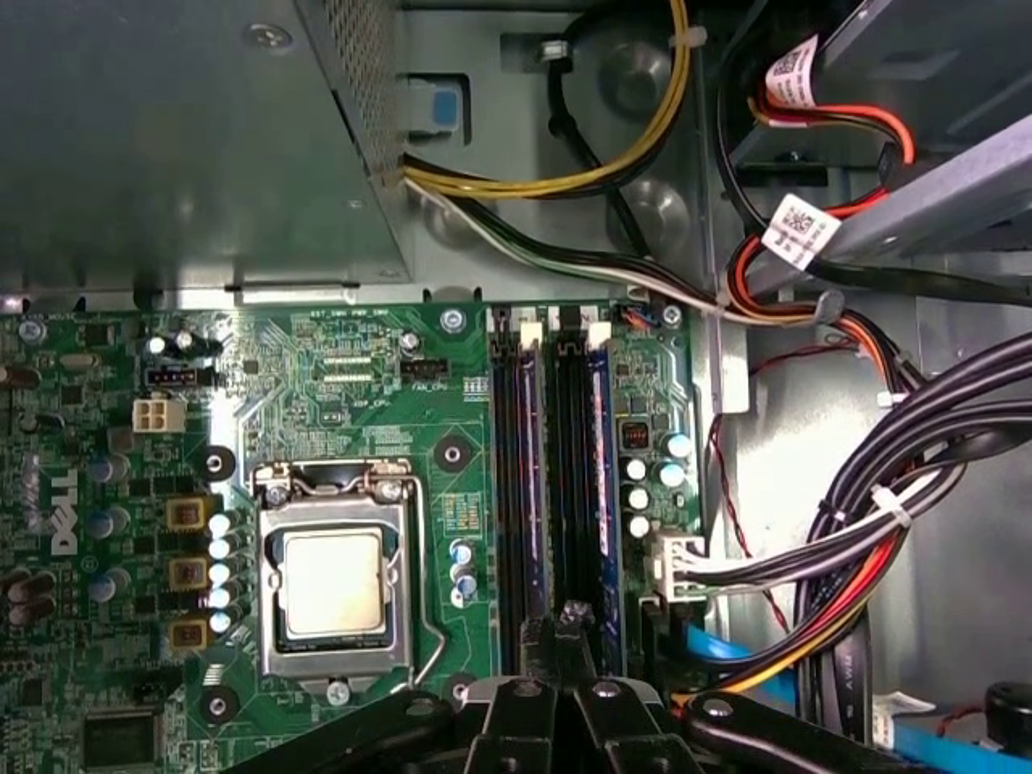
[request] Could you tell me how far apart the motherboard at (337,403) and the ram at (607,487) really are?
[reply] Looks like 9.0 cm.
[request] For a 5.4 cm opening, is the processor socket narrow enough? Return a boolean.
[reply] True
[request] Between the grey power supply box and the motherboard, which is at greater depth?
[reply] The motherboard is farther.
